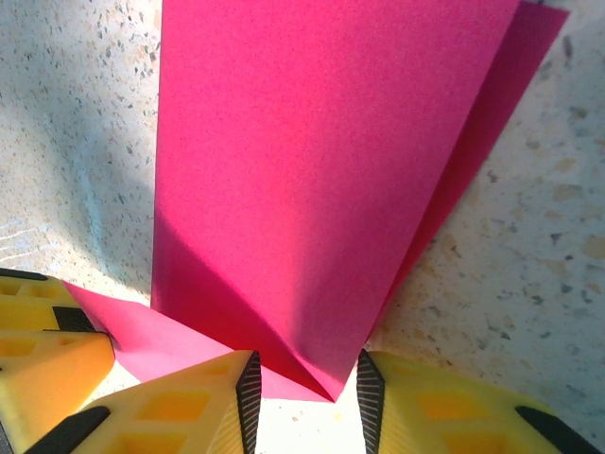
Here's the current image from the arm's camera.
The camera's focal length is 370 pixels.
**Let me know the depth of the surface at (x=500, y=329).**
I'd say 74 mm.

**Is the surface at (x=155, y=61) nearer to the point the photo was taken from than the surface at (x=511, y=275)? (yes/no)**
No

**For this image, determine the depth of the surface at (x=289, y=21).**
About 81 mm.

